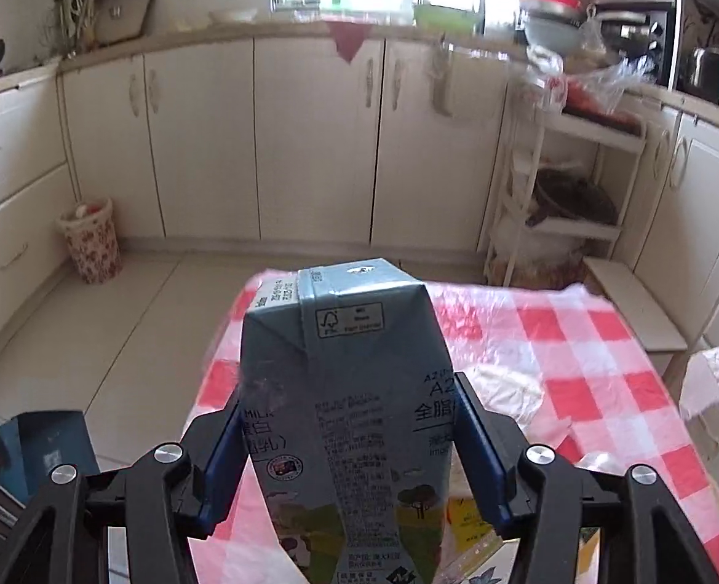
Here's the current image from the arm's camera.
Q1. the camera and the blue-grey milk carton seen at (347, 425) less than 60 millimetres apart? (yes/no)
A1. no

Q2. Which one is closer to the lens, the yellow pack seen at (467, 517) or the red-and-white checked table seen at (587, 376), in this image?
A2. the yellow pack

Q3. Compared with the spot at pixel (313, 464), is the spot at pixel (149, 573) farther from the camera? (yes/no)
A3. no

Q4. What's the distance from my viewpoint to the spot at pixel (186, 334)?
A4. 977 millimetres

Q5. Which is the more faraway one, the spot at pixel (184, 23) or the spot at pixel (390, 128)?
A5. the spot at pixel (184, 23)

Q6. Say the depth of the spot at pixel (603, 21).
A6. 1004 millimetres

